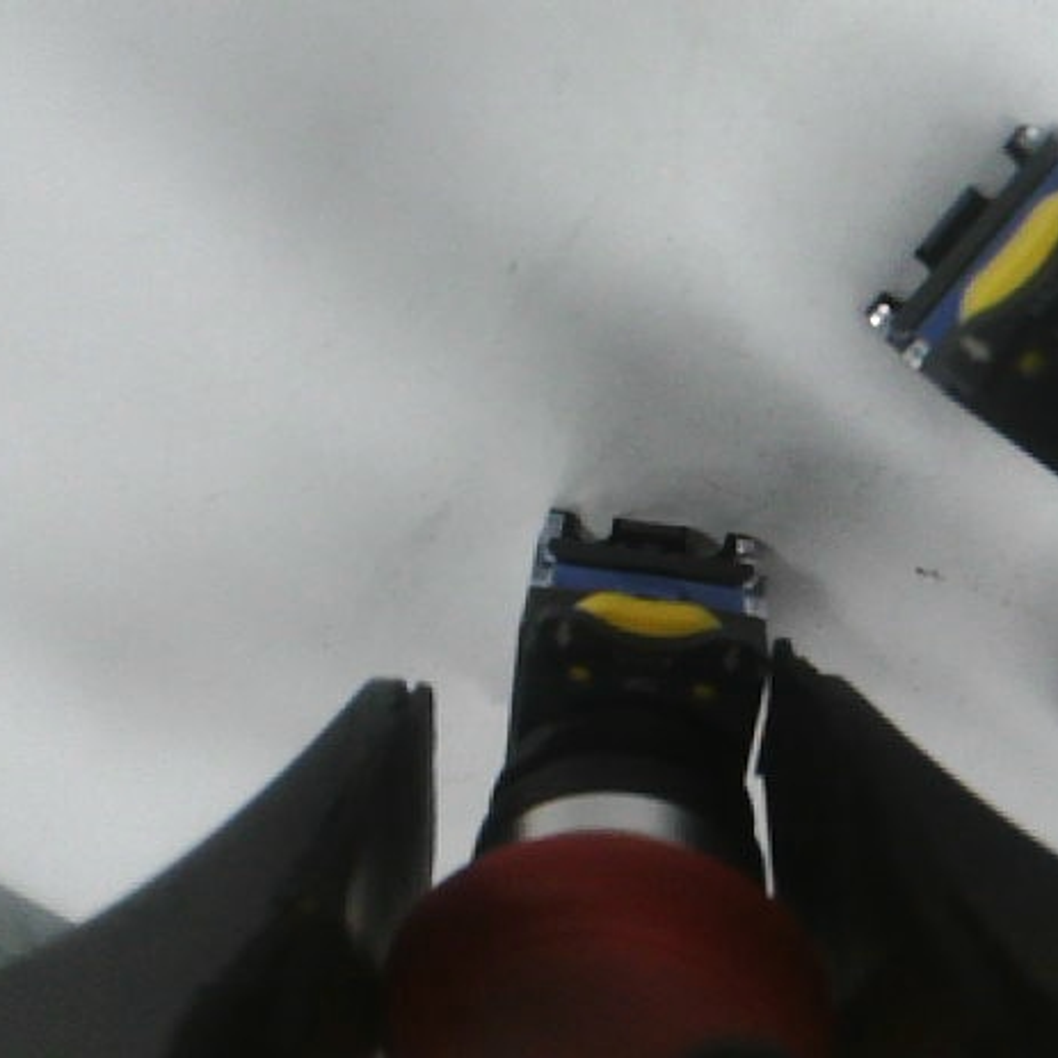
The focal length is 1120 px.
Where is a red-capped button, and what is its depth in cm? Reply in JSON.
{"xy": [576, 960], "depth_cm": 9.0}
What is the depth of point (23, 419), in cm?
15.1
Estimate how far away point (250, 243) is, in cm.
14.3
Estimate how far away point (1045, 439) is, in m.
0.114
